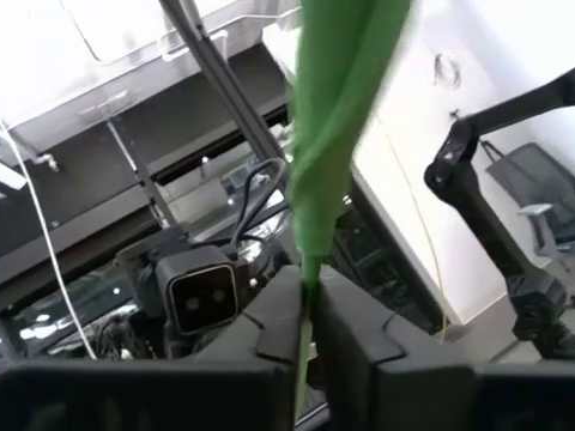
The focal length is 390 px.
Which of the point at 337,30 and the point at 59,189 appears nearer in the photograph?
the point at 337,30

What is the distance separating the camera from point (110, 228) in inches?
117.90

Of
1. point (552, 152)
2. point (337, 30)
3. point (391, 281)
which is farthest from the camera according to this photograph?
point (391, 281)

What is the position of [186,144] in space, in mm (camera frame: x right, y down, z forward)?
(-854, -597, 3205)

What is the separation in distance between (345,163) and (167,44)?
3249mm

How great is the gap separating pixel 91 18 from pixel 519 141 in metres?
3.398

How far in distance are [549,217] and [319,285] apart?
326.9 centimetres

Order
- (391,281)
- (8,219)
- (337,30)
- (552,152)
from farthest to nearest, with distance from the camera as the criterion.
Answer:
(391,281), (552,152), (8,219), (337,30)

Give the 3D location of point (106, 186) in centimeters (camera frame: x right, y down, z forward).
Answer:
(-146.8, -23.7, 302.5)

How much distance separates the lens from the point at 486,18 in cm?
290.9

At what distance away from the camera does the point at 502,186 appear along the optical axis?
3046 millimetres

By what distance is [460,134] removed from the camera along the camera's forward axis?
695 millimetres

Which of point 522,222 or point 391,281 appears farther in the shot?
point 391,281

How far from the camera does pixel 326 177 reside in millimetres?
88

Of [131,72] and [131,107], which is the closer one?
[131,72]

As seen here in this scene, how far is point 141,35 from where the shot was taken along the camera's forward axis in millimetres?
2718

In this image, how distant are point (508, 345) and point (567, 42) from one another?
2.023m

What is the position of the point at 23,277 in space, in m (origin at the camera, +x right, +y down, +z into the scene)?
(-1.992, 0.465, 2.758)

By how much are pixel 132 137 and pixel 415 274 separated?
274.6 cm

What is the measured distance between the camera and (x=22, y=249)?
8.926ft

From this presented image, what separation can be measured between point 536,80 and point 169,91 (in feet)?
9.200

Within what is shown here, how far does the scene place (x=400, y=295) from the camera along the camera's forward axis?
3.668 metres

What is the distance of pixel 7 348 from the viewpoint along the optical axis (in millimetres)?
2831
